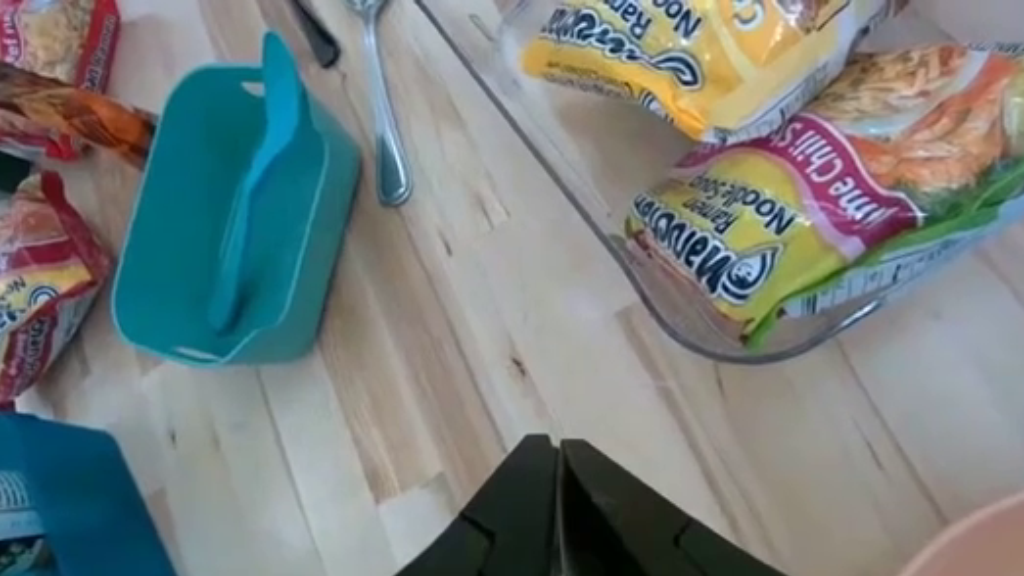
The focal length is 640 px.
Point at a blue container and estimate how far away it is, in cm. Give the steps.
Position in the image: (212, 128)
Edge pixels: (141, 191), (340, 245)
Size in pixels = √((340 − 141)² + (245 − 191)²) = 206 px
Physical size ≈ 11.3 cm
Depth = focal length × physical size / size in pixels = 640 × 11.3 / 206 = 35.1 cm
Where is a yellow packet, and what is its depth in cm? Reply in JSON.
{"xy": [721, 61], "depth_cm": 20.7}
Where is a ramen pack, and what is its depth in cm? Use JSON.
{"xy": [799, 218], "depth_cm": 18.5}
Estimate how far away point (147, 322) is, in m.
0.351
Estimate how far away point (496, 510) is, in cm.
7.5
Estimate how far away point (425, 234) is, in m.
0.341
